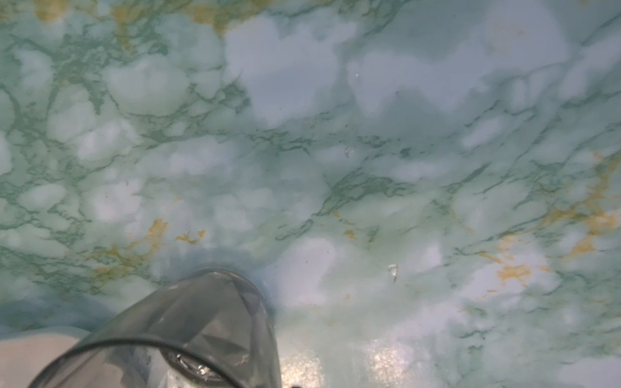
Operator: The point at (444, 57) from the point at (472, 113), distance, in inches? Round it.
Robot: 1 in
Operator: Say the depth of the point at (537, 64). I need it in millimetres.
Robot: 147 mm
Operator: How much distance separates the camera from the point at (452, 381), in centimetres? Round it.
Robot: 16 cm
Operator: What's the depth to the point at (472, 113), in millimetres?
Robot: 148 mm
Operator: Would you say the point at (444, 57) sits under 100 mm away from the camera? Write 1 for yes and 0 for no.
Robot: 0
